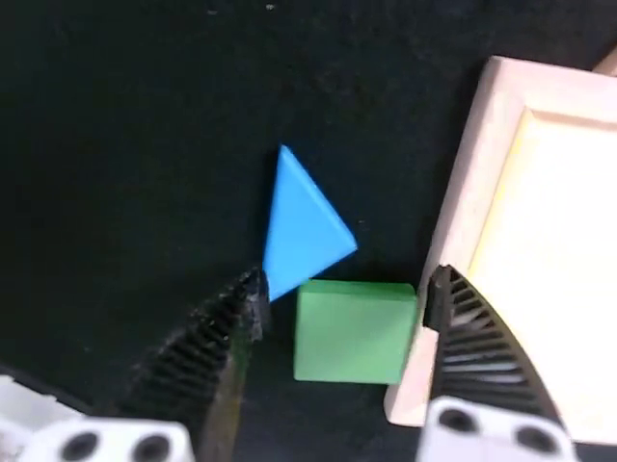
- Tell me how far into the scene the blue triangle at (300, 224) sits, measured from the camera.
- ~123 mm
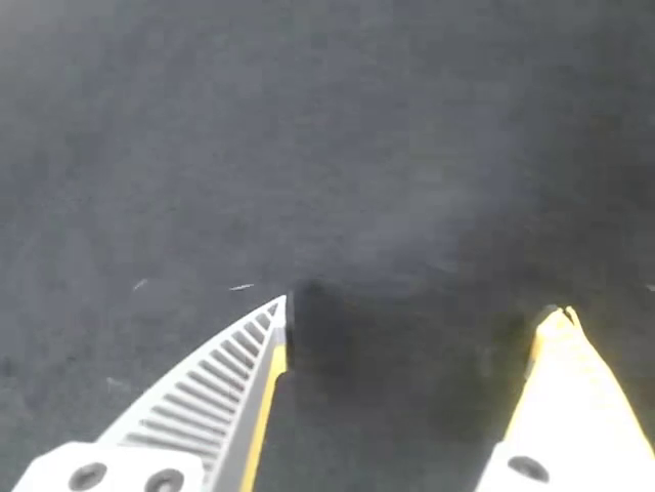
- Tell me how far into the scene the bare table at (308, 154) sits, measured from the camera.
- ~113 mm
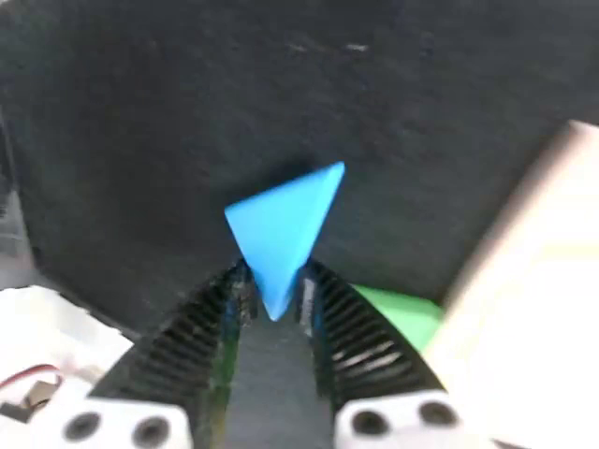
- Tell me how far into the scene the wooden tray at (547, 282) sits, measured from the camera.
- ~126 mm
